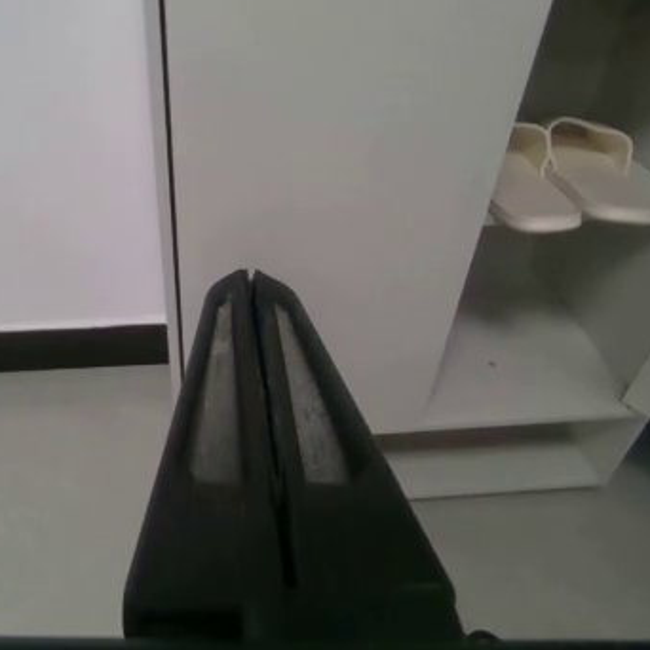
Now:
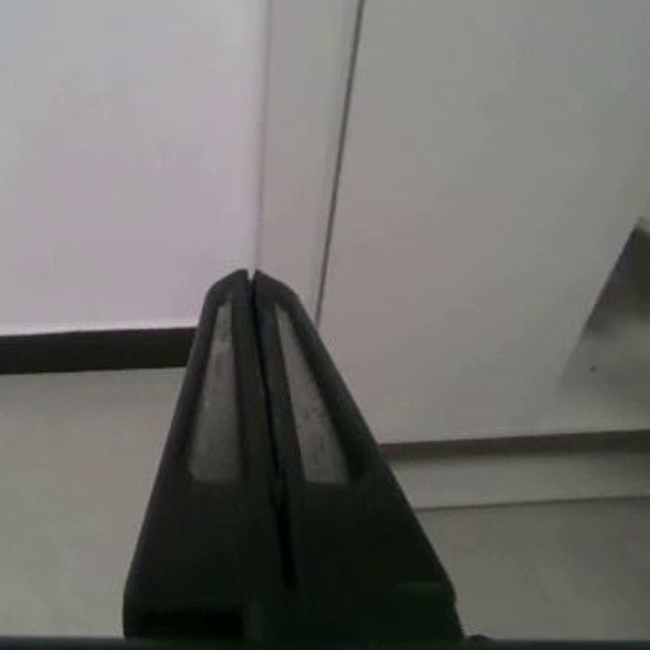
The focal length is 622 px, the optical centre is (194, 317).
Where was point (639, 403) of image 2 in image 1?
[533, 397]
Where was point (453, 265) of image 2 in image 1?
[305, 260]
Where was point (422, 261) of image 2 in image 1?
[274, 257]
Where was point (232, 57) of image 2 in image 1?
[118, 59]
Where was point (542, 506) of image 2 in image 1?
[448, 501]
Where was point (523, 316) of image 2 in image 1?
[388, 311]
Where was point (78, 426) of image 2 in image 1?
out of view
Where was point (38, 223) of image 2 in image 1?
out of view
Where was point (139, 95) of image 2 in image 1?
[29, 98]
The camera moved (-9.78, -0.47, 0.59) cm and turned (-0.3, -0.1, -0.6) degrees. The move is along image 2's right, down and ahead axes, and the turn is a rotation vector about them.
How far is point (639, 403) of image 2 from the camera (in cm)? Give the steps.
Same point in image 1: (533, 397)
Lens distortion: too large to triangulate
Estimated depth ~ 57.2 cm
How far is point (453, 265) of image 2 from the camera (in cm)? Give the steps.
Same point in image 1: (305, 260)
Lens distortion: small
With the camera's turn undone = (305, 260) rotated by (0.3, 0.1, 0.6) degrees = (307, 258)
Shift in x = 307 - 453 = -146 px
Pixels from centre = 307 - 194 = 113 px
Depth = (focal length * move right - pixels from centre * move ahead) / shift = (622 * (-9.78) - 113 * 0.59) / (-146) = (-6083.16 - 66.67) / (-146) = -6149.83 / (-146) = 42.1 cm
